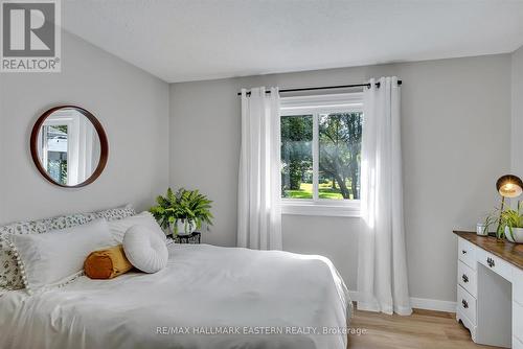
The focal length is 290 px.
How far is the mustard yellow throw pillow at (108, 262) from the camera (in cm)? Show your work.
Edges: (83, 271), (128, 260)
True size ≈ 32.4 cm
Apparent size = √((128 − 83)² + (271 − 260)²) = 46 px
Depth = focal length × true size / apparent size = 290 × 32.4 / 46 = 204.3 cm
